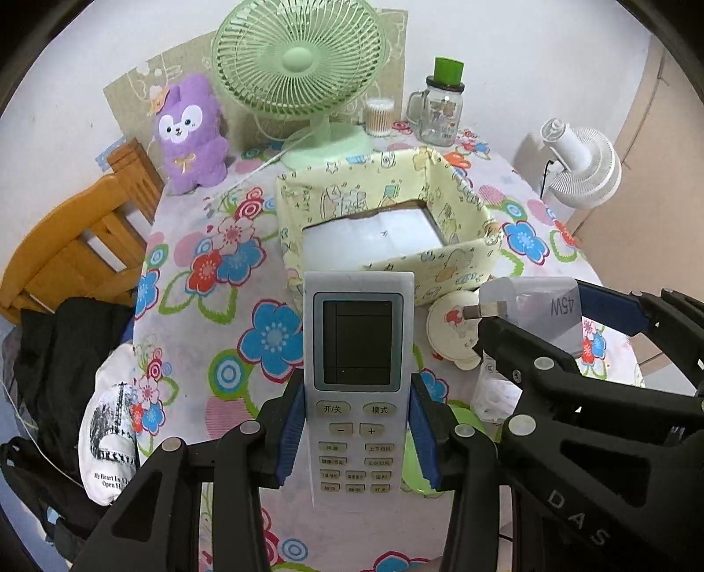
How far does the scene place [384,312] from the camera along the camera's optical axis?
0.103 m

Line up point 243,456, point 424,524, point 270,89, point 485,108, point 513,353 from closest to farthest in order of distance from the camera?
point 243,456 < point 513,353 < point 424,524 < point 270,89 < point 485,108

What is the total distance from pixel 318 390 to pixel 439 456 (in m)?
0.056

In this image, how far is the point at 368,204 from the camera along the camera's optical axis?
33.0cm

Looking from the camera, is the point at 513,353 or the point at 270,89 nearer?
the point at 513,353

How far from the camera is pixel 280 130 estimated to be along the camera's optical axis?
470 millimetres

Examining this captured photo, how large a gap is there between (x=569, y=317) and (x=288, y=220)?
9.12 inches

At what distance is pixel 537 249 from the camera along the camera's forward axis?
0.337 metres

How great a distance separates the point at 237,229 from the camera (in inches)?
14.26

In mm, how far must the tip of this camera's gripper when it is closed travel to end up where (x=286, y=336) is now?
172

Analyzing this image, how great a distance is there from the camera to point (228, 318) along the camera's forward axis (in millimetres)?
298

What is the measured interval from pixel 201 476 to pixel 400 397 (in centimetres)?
8.0

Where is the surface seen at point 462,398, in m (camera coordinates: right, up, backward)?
(0.110, -0.093, -0.251)

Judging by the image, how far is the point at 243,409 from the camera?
0.822 feet

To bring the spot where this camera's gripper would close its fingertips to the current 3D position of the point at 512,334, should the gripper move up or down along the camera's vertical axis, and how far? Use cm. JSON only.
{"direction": "up", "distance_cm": 2.4}

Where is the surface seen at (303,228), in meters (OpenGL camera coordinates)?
(-0.067, 0.102, -0.338)

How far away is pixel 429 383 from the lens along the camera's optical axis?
259 mm

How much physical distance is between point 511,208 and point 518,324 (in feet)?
1.220

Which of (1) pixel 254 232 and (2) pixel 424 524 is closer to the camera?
(2) pixel 424 524

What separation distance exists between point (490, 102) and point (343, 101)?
499 mm

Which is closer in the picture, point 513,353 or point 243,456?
point 243,456

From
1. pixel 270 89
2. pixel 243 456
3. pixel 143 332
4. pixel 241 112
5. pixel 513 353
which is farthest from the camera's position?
pixel 241 112

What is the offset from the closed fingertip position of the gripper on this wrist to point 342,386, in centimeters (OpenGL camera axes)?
(-0.5, 0.3, 2.5)

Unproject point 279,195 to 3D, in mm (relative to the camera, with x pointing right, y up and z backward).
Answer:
(-76, 113, -249)

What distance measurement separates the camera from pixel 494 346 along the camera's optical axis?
0.103 meters

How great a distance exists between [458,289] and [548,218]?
0.938ft

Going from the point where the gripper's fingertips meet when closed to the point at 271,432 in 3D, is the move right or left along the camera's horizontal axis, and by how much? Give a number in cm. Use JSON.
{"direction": "left", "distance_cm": 2.5}
